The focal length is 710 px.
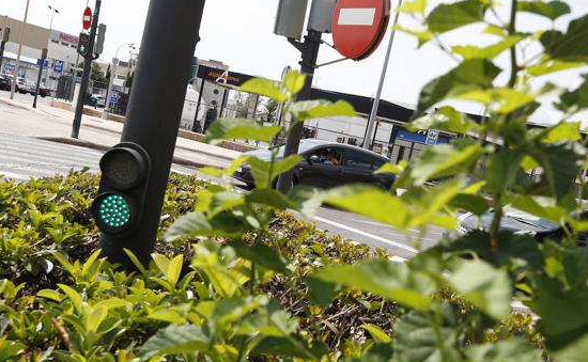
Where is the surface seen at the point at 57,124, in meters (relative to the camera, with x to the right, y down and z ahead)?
(-8.05, -1.92, 24.44)

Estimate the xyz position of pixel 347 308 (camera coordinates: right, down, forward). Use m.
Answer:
(0.20, 0.48, 2.66)

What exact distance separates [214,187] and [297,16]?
369cm

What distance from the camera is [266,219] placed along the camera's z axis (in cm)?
122

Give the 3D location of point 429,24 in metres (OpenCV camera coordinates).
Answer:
(0.19, -0.22, 1.02)

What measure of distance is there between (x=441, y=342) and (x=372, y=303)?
73.6 inches

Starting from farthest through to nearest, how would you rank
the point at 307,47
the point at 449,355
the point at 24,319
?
the point at 307,47 > the point at 24,319 > the point at 449,355

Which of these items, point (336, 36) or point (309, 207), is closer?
point (309, 207)

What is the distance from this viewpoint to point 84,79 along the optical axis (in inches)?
776

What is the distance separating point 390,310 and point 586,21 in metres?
1.90

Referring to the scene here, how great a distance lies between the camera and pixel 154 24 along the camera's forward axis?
8.86 ft

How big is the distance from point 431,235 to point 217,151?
14849 millimetres

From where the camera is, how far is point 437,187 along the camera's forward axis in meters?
0.80

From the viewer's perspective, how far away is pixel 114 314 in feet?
6.35

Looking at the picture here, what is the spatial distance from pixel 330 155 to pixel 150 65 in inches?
544

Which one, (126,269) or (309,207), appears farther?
(126,269)

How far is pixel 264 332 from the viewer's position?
1.08 metres

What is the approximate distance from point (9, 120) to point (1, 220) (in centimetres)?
2020

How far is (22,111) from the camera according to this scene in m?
28.7

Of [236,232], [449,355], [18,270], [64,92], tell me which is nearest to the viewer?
[449,355]

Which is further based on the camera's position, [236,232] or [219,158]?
[219,158]

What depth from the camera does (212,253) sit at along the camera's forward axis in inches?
44.8

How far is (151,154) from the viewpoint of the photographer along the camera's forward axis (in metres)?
2.77
